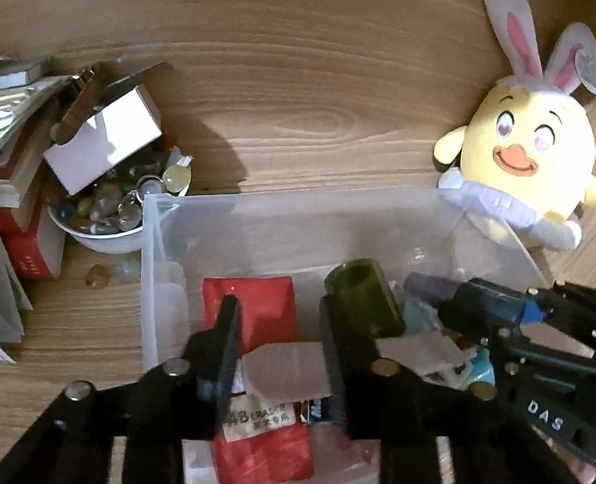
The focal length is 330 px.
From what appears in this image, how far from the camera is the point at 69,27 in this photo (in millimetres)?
154

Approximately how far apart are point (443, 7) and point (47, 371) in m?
0.43

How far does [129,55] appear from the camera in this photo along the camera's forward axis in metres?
0.19

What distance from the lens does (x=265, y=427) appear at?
0.16 meters

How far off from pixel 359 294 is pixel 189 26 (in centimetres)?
21.8

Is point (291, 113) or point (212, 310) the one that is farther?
point (291, 113)

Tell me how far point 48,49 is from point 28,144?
8.7 cm

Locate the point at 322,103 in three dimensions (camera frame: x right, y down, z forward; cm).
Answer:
(2.3, -12.4, 27.9)

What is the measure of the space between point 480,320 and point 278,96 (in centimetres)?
22.8

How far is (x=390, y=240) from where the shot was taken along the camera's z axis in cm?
26.2

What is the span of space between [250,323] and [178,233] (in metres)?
0.07

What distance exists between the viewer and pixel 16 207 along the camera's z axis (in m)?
0.14

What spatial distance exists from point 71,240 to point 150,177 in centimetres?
9.7

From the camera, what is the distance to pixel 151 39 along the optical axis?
0.19 metres

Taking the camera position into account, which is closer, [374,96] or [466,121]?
[374,96]

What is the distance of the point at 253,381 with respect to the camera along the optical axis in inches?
6.09

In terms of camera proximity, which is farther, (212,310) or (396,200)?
(396,200)

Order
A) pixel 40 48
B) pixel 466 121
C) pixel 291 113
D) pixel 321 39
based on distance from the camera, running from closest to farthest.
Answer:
1. pixel 40 48
2. pixel 321 39
3. pixel 291 113
4. pixel 466 121

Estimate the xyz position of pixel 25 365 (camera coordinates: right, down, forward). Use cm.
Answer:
(-17.8, 8.6, 15.3)

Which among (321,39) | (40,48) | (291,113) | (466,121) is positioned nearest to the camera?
(40,48)

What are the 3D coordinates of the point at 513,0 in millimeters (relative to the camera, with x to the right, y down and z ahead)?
(215, -227, 205)

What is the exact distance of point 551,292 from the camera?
16.4cm

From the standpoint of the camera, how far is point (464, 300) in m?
0.18
